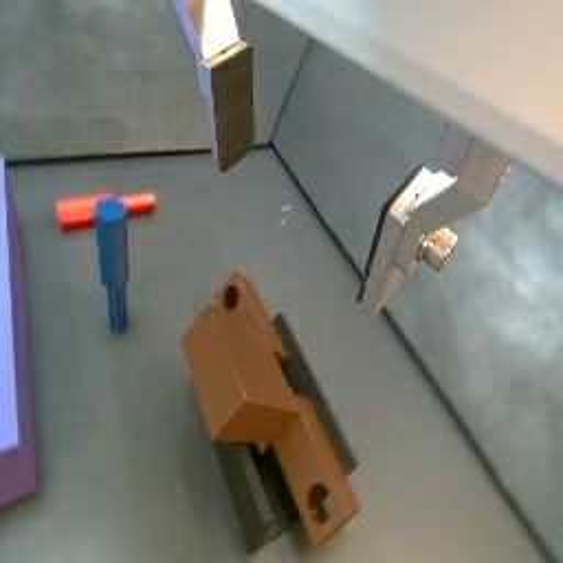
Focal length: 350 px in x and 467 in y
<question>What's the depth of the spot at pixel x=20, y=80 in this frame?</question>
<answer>Roughly 39.2 centimeters.</answer>
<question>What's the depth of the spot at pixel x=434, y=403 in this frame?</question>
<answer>Roughly 35.7 centimeters.</answer>
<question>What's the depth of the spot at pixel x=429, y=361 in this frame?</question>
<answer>Roughly 37.2 centimeters.</answer>
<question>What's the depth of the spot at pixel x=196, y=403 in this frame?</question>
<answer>Roughly 29.5 centimeters.</answer>
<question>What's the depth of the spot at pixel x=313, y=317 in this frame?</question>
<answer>Roughly 38.3 centimeters.</answer>
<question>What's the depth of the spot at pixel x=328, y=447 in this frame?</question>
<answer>Roughly 26.2 centimeters.</answer>
